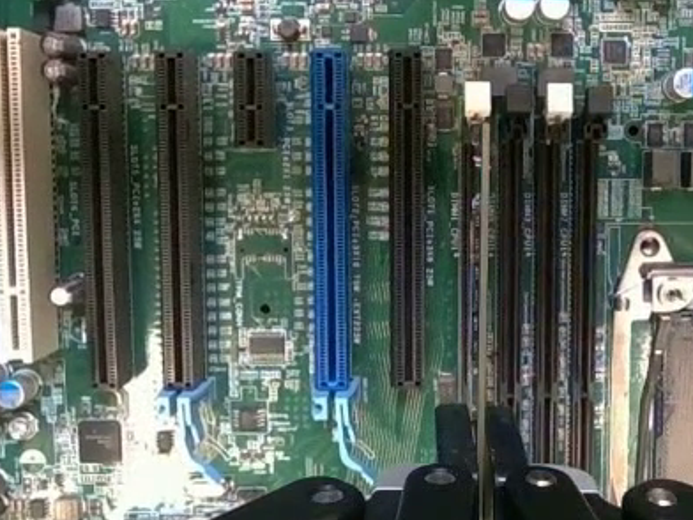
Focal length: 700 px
| camera depth of the white latch located at (476,101) (metres) | 0.17 |
| the white latch located at (476,101) to point (594,41) dist (metres) | 0.04 |
| point (533,172) to point (448,441) dist (metres) | 0.08 |
| straight-line distance point (637,89) to point (499,283) (metres) | 0.07 |
| farther from lens, point (448,441) or point (75,75) | point (75,75) |
| point (499,283) camera range (metres) | 0.19 |
